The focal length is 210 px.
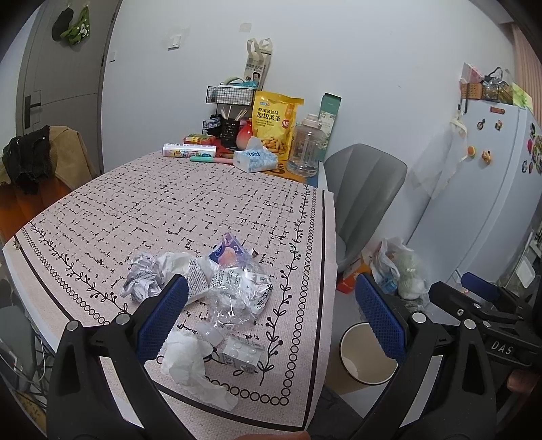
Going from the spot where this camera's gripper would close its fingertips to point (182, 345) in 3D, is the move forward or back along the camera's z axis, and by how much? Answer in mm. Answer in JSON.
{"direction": "forward", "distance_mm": 30}

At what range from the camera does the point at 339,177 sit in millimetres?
1023

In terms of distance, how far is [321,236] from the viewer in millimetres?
441

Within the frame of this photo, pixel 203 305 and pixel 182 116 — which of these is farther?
pixel 182 116

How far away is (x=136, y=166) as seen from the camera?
57.8 cm

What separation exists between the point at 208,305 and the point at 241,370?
88 mm

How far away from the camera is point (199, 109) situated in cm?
109.5

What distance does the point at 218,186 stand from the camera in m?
0.548

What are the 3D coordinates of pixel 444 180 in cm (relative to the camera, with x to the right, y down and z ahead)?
(92.9, -19.6, 81.2)

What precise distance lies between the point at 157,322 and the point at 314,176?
770 mm

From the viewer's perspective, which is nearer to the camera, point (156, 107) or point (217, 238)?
point (217, 238)

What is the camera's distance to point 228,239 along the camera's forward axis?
0.978ft

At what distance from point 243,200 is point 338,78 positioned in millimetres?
871

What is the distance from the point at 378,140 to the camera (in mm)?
966

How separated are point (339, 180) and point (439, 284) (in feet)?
3.168

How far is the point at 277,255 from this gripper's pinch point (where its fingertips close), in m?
0.233

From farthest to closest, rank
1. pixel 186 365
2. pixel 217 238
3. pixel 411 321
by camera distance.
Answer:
pixel 217 238 > pixel 186 365 > pixel 411 321

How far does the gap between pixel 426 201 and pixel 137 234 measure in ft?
4.669

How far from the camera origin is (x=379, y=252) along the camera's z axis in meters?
1.061

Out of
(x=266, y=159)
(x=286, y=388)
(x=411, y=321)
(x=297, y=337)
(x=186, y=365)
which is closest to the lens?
(x=411, y=321)

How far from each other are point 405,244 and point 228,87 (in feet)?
4.723

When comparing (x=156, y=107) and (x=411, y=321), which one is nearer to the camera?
(x=411, y=321)

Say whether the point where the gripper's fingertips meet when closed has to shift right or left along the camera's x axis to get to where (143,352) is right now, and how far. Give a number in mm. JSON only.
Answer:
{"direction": "left", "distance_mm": 50}

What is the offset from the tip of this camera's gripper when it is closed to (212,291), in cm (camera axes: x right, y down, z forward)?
(-6.8, 5.3, 9.8)

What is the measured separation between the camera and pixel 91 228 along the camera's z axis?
298 millimetres

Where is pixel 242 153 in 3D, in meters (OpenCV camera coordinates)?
(-0.091, -0.206, 0.656)

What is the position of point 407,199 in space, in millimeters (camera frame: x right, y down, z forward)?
(833, -106, 1072)
